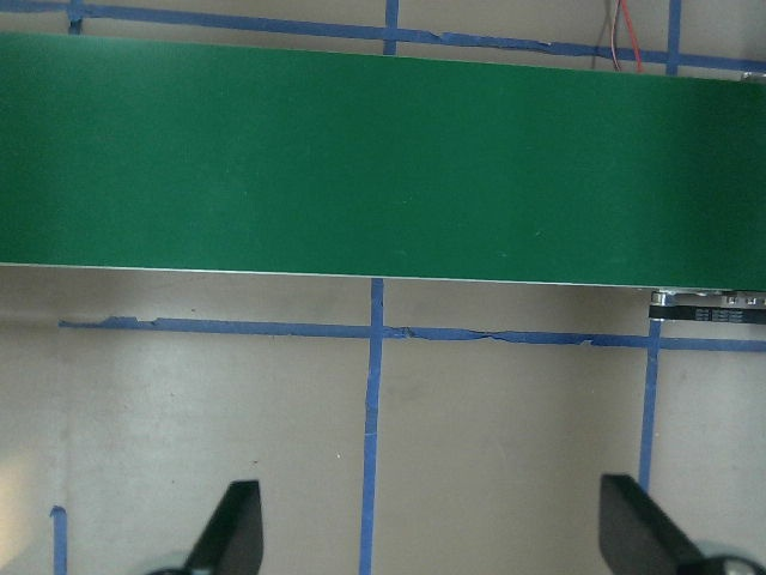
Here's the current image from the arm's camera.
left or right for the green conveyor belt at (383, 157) Left for the green conveyor belt at (383, 157).
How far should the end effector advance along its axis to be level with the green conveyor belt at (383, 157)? About 23.5 cm along the axis.
